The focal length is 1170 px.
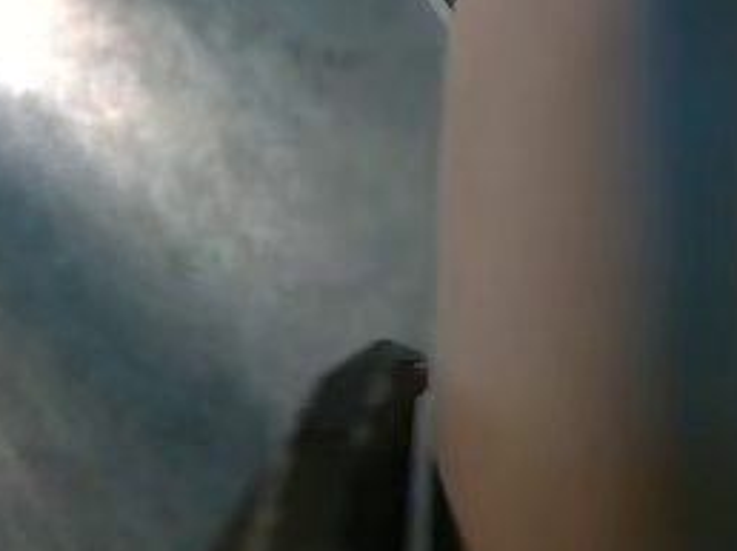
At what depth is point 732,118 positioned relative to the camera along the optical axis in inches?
3.29

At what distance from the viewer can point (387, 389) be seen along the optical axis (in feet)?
0.292

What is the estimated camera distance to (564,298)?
8.1 cm

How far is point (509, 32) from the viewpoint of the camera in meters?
0.088

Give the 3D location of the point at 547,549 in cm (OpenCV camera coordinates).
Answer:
(1.2, 1.8, 7.8)

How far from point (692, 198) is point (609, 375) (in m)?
0.014

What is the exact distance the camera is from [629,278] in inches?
3.14

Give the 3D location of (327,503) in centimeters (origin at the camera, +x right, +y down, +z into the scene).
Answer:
(-0.2, 1.5, 7.7)

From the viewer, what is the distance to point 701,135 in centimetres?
8.2

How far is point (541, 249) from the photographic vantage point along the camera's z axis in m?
0.082

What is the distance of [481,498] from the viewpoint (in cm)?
8.2

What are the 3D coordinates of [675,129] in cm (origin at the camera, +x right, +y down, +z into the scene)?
(2.2, -1.1, 8.2)

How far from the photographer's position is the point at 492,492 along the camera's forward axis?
81mm
